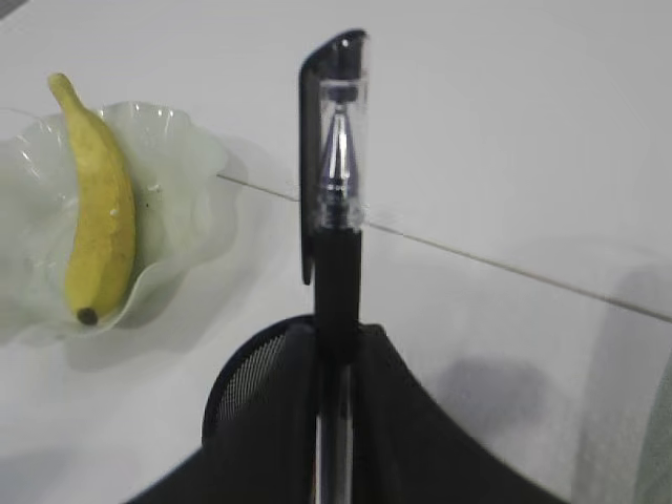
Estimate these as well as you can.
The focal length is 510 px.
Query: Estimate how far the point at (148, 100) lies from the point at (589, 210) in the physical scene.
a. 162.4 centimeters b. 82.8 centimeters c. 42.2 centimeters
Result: c
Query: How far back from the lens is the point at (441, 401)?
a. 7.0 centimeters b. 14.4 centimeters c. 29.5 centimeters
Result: c
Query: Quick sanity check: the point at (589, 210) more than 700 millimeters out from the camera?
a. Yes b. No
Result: b
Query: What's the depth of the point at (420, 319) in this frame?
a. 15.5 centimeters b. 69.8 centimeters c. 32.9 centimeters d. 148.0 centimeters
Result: c
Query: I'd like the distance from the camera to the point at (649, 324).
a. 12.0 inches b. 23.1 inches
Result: a
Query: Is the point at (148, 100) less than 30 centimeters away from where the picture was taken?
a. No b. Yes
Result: a
